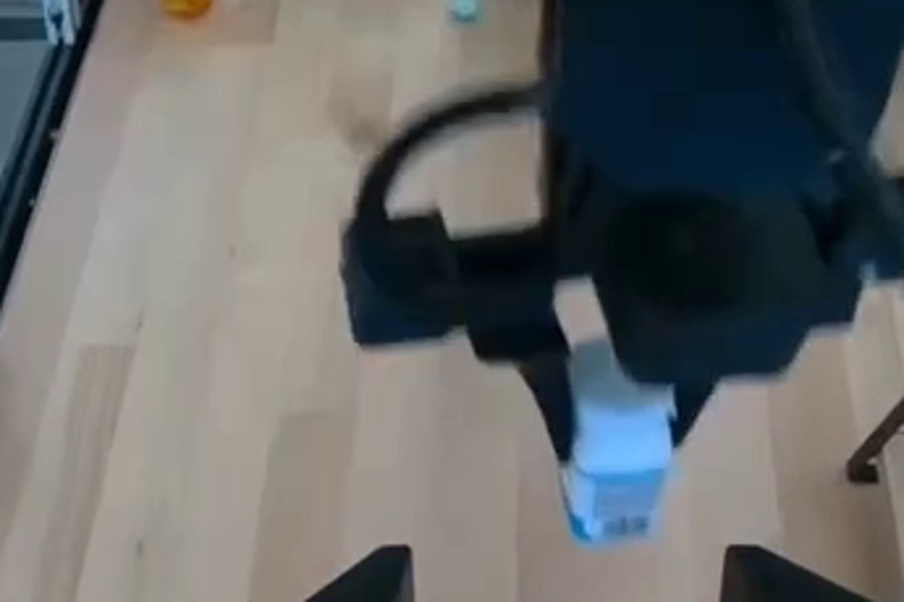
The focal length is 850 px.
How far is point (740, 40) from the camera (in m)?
0.147
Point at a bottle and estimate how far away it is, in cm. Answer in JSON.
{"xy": [622, 409], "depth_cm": 29.7}
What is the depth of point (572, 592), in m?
0.445
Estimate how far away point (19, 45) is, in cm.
185.9
